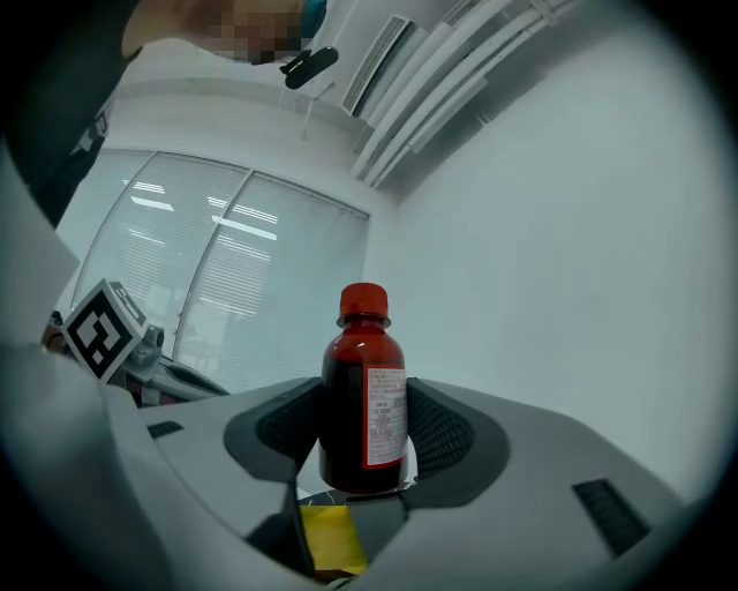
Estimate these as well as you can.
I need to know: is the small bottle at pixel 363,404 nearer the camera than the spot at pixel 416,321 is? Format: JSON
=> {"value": true}
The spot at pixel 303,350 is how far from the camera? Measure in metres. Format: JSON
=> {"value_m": 1.02}
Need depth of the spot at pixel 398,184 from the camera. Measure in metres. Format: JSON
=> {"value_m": 1.82}
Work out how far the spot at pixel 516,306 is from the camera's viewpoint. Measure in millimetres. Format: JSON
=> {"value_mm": 550}
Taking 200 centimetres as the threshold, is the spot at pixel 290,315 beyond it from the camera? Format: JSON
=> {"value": false}
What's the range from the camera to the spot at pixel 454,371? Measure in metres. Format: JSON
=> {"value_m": 0.72}
